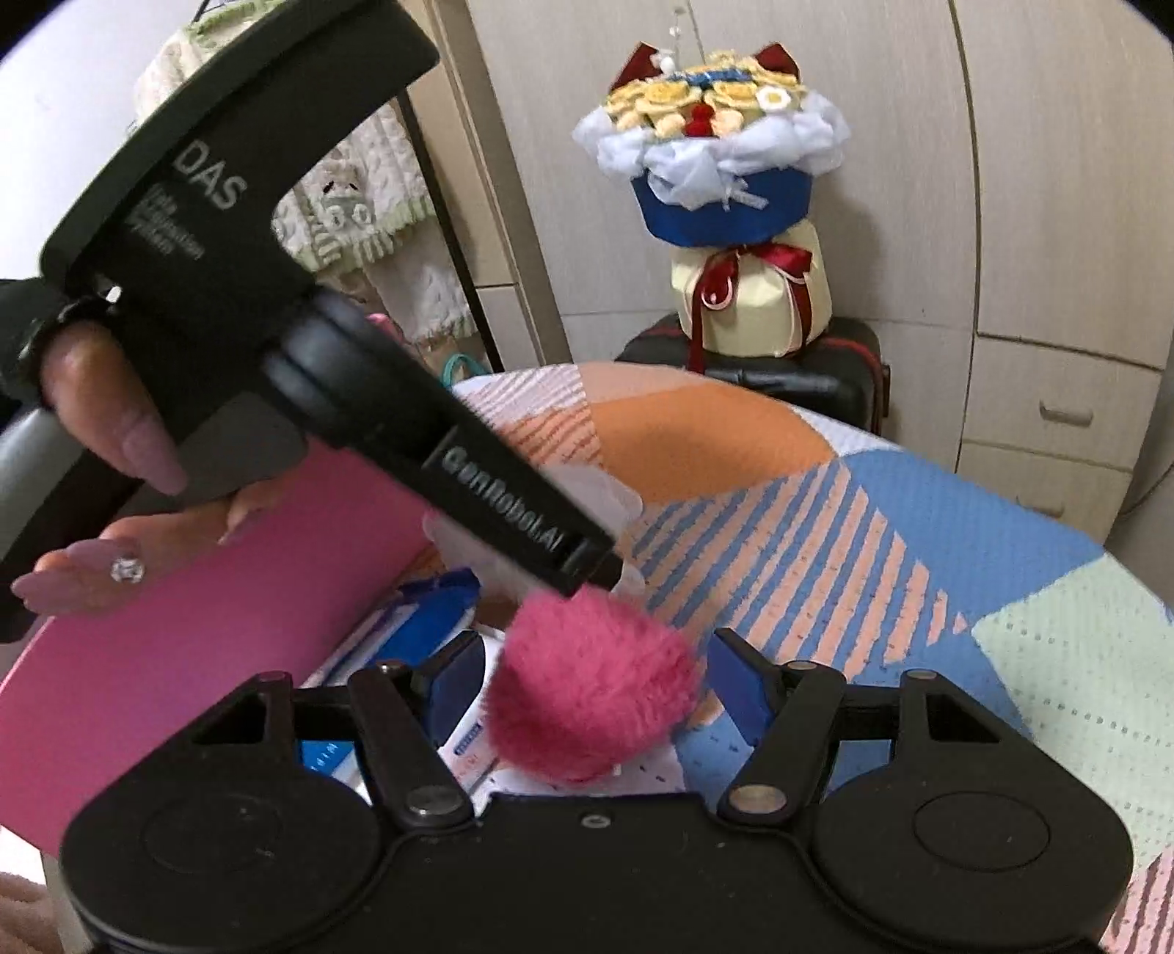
The width of the pink pompom is 0.05 m.
